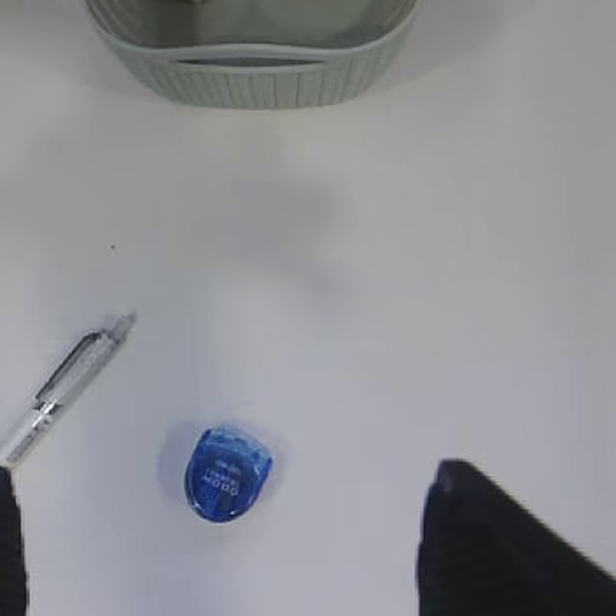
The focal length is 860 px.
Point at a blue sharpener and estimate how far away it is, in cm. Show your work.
Pixel: (230, 475)
Edge pixels: (203, 518), (246, 432)
Size in pixels = √((246 - 203)² + (518 - 432)²) = 96 px
True size ≈ 4.5 cm
Distance from the camera = focal length × true size / size in pixels = 860 × 4.5 / 96 = 40.3 cm
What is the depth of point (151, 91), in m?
0.455
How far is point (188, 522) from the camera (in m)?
0.417
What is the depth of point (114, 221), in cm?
44.5
